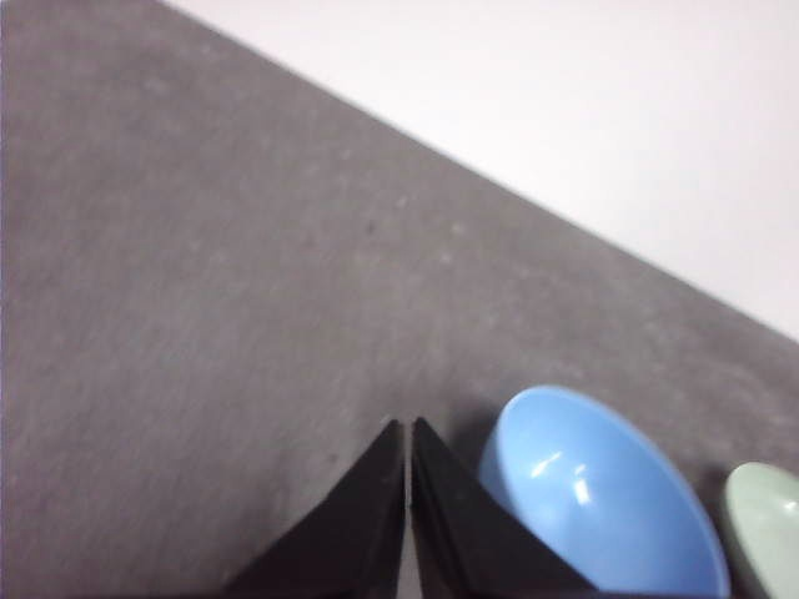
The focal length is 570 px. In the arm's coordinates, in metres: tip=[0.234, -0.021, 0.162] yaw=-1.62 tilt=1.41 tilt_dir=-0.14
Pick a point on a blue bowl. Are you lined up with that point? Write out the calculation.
Blue bowl: at (567, 464)
Going straight down, the gripper lands: below the image
Offset right in the image ≈ 0.165 m
Offset up in the image ≈ 0.154 m
Image right, in the arm's axes = (cos(yaw), sin(yaw)) = (cos(-1.62), sin(-1.62)) = (-0.049, -0.999)
Image up, in the arm's axes = (-sin(yaw), cos(yaw)) = (0.999, -0.049)
Move = offset right * image right + offset up * image up = 0.165 * (-0.049, -0.999) + 0.154 * (0.999, -0.049) = (0.146, -0.172) m
Target = tip + move = (0.234, -0.021) + (0.146, -0.172) = (0.380, -0.193) m
Distance to move = sqrt(0.146^2 + (-0.172)^2) = 0.226 m
Lined up (within 0.02 m)? 0.226 >= 0.02, so no
